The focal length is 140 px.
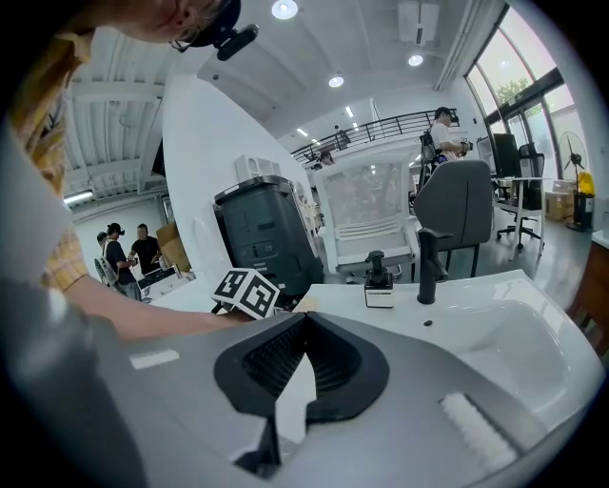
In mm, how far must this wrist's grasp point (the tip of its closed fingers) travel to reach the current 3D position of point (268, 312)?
129

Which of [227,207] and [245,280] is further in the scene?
[227,207]

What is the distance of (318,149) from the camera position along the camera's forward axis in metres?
5.262

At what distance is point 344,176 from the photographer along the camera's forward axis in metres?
0.572

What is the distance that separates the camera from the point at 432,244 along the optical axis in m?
0.235

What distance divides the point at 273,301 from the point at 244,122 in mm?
3456

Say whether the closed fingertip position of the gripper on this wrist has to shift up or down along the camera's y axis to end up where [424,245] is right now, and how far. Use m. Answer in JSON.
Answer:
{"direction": "up", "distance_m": 0.045}

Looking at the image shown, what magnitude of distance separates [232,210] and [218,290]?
2.917 ft

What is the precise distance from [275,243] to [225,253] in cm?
41.7

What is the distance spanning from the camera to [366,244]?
0.688m

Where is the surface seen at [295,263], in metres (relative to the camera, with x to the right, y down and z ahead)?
(-0.069, 0.152, 0.969)

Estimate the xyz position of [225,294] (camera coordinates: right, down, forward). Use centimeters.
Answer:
(-12.2, 8.0, 19.4)

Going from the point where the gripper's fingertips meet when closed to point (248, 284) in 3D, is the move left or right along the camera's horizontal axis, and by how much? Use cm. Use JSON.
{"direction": "left", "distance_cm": 7.7}

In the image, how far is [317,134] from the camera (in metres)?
5.094

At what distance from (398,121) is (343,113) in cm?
206.3

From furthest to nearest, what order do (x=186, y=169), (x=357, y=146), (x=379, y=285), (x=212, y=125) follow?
(x=357, y=146) > (x=212, y=125) > (x=186, y=169) > (x=379, y=285)

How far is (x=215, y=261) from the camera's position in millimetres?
915

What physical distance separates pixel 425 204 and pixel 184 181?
1.420 m

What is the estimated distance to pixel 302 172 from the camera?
409.8 cm

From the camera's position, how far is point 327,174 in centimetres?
57.4

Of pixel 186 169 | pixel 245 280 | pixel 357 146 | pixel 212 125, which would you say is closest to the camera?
pixel 245 280

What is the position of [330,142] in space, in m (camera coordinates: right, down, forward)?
(0.990, -3.902, 4.966)

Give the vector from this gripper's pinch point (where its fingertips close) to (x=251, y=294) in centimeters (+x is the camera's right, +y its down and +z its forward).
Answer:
(-7.3, 2.7, 9.2)

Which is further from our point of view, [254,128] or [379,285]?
[254,128]

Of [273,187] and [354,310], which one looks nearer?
[354,310]

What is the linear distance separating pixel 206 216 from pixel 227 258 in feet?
1.143

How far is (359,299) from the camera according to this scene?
0.361 m
